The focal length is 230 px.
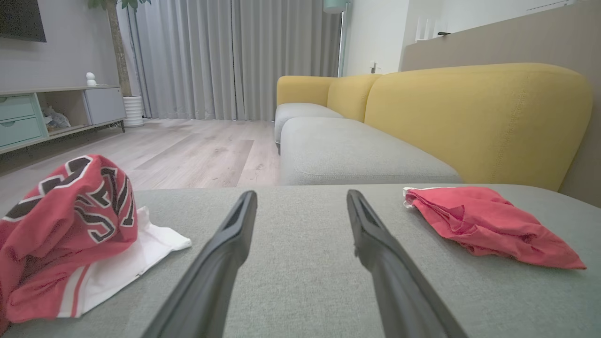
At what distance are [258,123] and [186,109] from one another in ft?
3.794

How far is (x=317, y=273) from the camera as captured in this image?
251 millimetres

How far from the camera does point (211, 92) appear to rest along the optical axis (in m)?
3.445

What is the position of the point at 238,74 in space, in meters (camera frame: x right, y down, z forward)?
(-0.927, -1.569, 3.402)

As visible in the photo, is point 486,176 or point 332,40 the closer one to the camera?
point 486,176

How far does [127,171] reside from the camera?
4.894 ft

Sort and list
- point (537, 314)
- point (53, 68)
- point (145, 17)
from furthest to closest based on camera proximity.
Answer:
1. point (145, 17)
2. point (53, 68)
3. point (537, 314)

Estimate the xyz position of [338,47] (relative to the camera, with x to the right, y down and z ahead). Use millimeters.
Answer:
(563, -1998, 3432)

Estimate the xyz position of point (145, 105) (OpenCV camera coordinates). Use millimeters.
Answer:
(-2336, -1107, 3382)

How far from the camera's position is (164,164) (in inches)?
64.57

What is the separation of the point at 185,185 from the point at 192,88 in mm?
2657

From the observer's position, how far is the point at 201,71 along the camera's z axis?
3.327 meters

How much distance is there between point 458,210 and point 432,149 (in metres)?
0.754

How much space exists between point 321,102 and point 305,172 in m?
2.316

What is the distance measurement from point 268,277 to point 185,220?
17.3 centimetres

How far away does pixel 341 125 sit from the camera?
4.196ft

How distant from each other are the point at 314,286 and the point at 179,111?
12.864 feet

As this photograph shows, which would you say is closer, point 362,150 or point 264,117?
point 362,150

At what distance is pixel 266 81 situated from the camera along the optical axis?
3.488 m

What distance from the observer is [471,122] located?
2.476 ft

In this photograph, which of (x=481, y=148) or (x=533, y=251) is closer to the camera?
(x=533, y=251)

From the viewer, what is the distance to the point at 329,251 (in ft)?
0.919

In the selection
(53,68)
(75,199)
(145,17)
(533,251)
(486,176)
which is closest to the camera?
(75,199)
